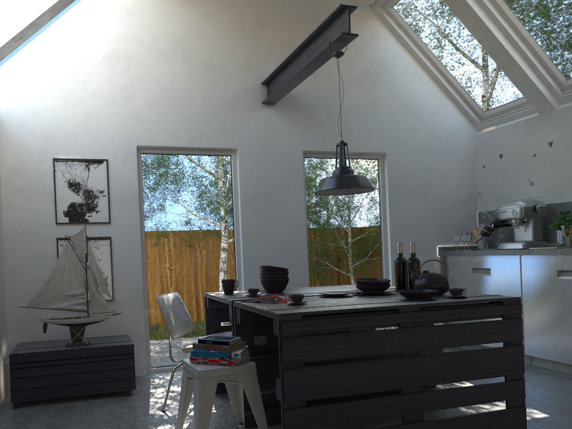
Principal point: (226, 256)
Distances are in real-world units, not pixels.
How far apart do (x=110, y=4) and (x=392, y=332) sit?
12.5 feet

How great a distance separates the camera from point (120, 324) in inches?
176

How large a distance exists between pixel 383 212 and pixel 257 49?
214cm

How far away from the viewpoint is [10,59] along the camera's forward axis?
423cm

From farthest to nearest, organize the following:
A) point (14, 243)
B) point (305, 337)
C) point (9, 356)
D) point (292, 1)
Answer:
1. point (292, 1)
2. point (14, 243)
3. point (9, 356)
4. point (305, 337)

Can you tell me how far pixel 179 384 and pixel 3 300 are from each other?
1621 mm

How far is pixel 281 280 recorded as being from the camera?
143 inches

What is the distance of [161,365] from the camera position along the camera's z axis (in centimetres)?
466

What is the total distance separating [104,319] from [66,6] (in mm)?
2374

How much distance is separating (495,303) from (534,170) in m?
2.78

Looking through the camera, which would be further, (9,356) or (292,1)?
(292,1)

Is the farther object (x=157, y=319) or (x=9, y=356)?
(x=157, y=319)

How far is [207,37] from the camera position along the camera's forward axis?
471 centimetres

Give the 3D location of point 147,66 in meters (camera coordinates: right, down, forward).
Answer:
(-0.71, -1.77, 4.55)

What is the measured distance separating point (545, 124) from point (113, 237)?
168 inches

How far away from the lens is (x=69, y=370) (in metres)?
3.74

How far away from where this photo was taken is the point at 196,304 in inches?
187

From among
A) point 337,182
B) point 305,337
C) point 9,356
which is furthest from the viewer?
point 9,356

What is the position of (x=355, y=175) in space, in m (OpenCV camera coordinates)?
(0.91, -0.56, 3.39)

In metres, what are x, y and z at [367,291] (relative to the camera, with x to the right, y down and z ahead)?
(0.95, 0.24, 3.27)

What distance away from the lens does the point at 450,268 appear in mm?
5276

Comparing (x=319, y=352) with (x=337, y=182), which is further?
(x=337, y=182)

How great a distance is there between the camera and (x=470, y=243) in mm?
5538
